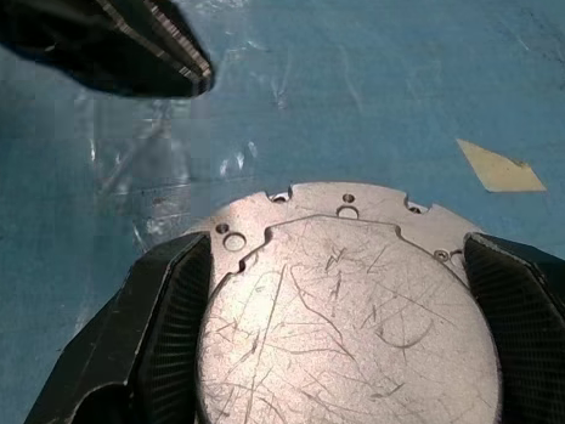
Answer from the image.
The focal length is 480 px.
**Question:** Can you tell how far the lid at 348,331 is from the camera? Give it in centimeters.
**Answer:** 8.6 centimeters.

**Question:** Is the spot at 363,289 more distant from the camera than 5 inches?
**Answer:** No.

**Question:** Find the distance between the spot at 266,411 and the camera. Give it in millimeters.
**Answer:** 76 millimeters.

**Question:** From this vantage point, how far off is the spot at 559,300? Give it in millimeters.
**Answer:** 72 millimeters.

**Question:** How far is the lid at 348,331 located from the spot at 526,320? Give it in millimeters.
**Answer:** 29 millimeters.

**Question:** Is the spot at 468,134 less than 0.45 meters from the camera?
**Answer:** Yes.

